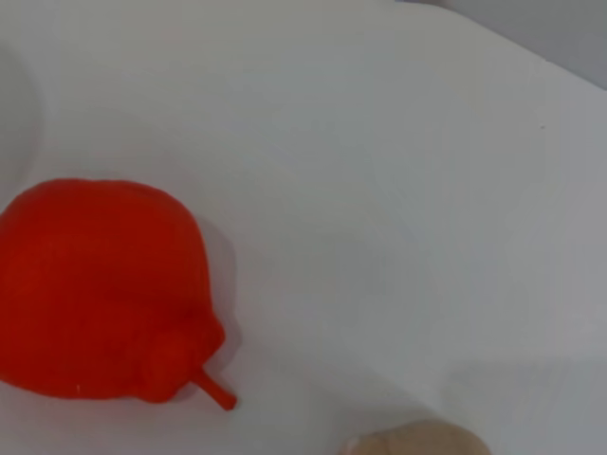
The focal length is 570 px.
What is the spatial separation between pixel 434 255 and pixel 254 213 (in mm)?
87

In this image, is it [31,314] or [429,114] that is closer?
[31,314]

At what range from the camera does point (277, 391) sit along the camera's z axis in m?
0.237

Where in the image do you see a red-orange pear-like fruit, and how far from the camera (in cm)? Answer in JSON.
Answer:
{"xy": [101, 290], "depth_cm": 19.7}

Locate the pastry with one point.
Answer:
(418,442)

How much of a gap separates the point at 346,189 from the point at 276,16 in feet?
0.357

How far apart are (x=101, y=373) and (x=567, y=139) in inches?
9.89

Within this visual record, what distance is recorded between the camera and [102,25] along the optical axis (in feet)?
0.975

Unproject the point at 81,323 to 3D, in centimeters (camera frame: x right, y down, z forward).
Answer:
(-7.6, 3.2, 19.3)

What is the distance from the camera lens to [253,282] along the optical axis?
254 mm

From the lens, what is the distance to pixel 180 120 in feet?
0.922

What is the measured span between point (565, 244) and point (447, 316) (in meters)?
0.073

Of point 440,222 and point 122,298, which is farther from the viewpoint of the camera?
point 440,222

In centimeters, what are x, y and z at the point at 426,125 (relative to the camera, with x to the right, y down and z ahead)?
(6.0, -5.4, 29.8)

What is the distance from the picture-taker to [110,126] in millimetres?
276

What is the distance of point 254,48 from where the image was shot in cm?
30.4

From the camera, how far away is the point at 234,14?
12.22 inches

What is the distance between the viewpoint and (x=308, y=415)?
235 mm

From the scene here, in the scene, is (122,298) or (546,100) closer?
(122,298)
